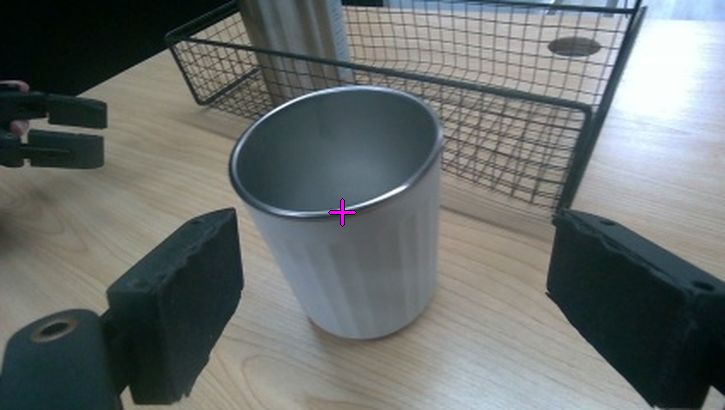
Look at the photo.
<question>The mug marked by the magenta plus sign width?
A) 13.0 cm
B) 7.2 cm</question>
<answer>B</answer>
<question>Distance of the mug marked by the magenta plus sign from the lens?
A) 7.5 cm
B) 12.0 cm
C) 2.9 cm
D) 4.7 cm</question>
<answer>B</answer>
